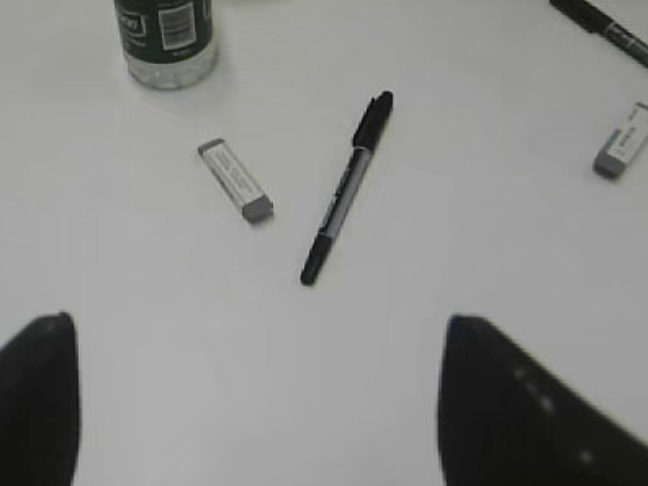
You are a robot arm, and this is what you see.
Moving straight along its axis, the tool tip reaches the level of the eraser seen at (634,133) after 0.33 m.
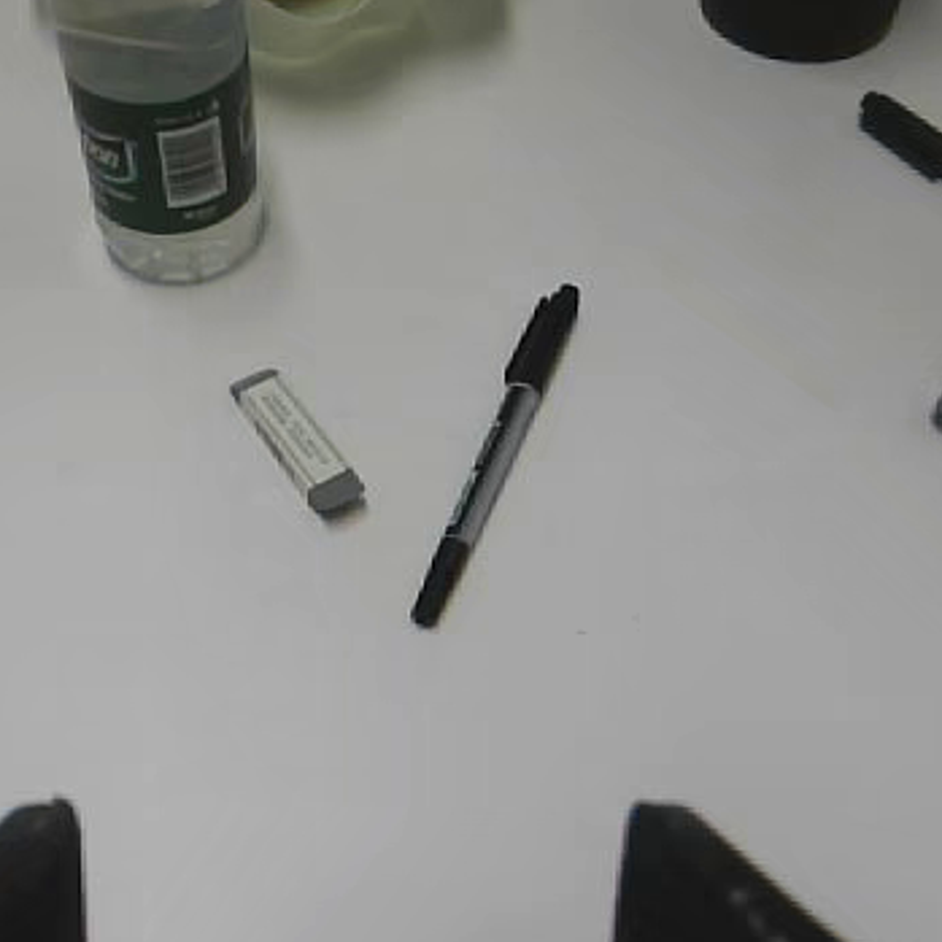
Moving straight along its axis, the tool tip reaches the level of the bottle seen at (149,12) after 0.31 m.
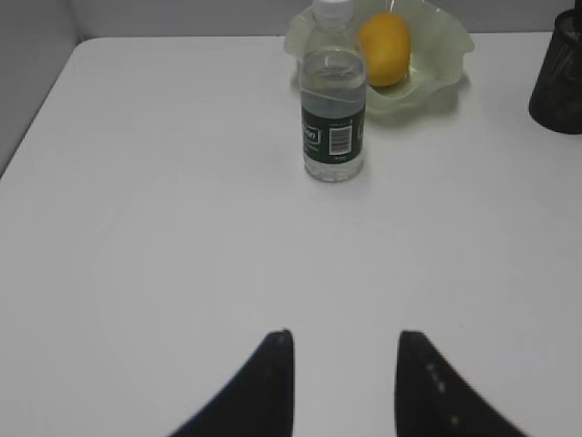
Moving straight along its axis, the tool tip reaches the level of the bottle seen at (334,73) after 0.34 m.
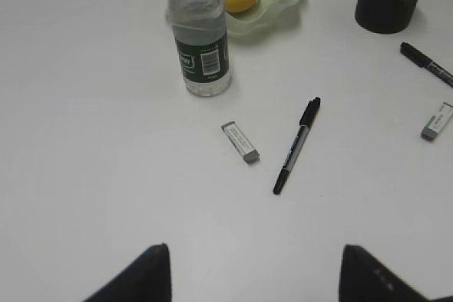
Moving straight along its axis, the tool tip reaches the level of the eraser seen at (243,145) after 0.29 m.
